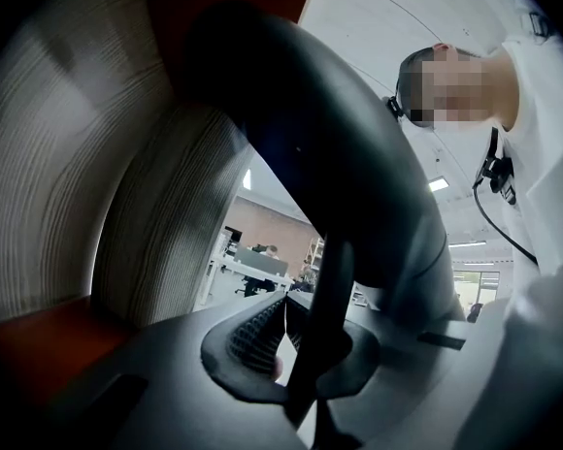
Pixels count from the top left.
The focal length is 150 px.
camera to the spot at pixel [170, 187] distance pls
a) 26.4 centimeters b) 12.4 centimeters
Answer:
b
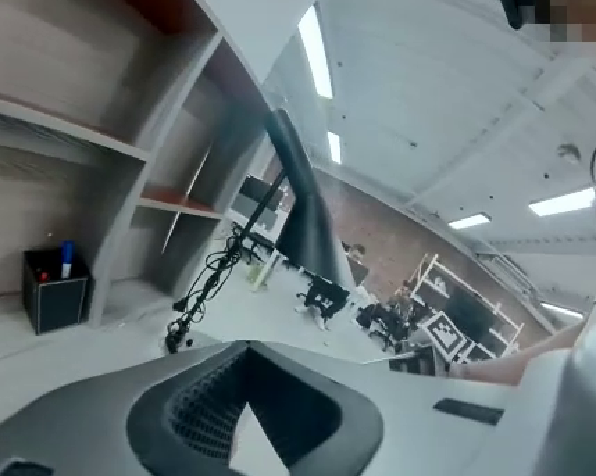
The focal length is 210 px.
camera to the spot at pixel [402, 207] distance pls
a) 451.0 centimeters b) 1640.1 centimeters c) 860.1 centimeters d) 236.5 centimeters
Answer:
a
